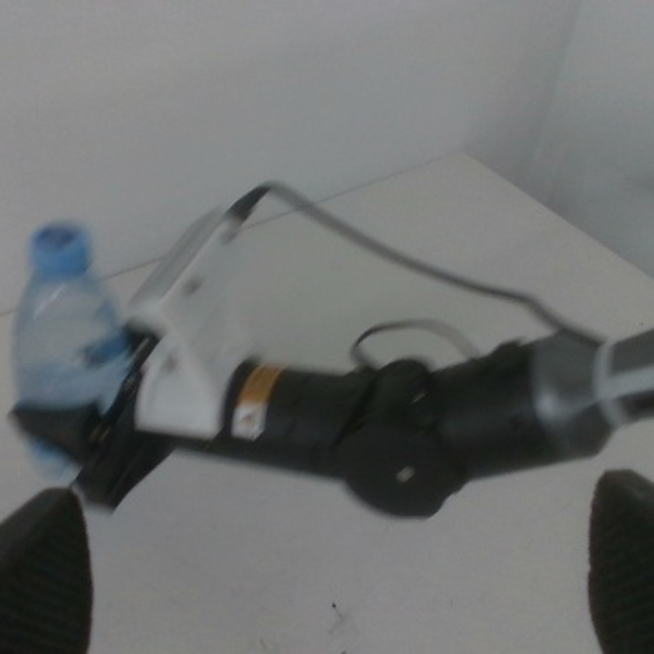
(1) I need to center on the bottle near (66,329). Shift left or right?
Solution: left
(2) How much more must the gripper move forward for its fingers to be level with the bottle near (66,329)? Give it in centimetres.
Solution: 29.4 cm
